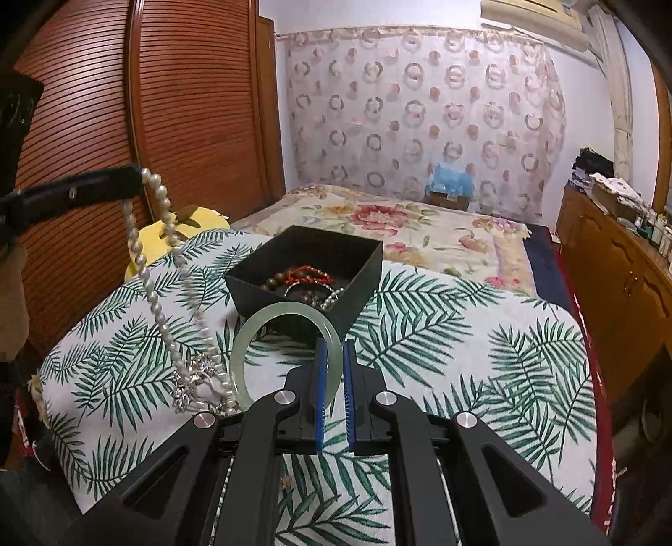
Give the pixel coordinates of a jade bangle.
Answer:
[269,331]

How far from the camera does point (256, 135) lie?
1176 mm

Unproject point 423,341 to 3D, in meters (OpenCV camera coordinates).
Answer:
(0.088, 0.057, 0.240)

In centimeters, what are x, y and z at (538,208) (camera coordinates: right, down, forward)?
(159.5, -59.0, 150.0)

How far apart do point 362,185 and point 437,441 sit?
223.4 cm

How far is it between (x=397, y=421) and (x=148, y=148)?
106.2cm

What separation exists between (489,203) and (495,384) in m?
1.98

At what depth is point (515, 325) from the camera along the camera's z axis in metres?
0.24

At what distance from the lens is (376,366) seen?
0.722 ft

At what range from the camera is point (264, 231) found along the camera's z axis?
1.01m

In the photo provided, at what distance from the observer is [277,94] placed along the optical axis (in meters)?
1.80

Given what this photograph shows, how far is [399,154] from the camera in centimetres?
183.2

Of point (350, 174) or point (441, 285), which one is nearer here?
point (441, 285)

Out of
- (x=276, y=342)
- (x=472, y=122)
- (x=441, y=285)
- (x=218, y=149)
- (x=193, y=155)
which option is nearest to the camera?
(x=276, y=342)

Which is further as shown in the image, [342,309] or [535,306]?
[535,306]

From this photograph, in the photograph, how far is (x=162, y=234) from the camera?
643 millimetres

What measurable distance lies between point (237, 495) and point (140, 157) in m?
1.04

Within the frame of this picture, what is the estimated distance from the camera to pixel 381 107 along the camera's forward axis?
1654 mm
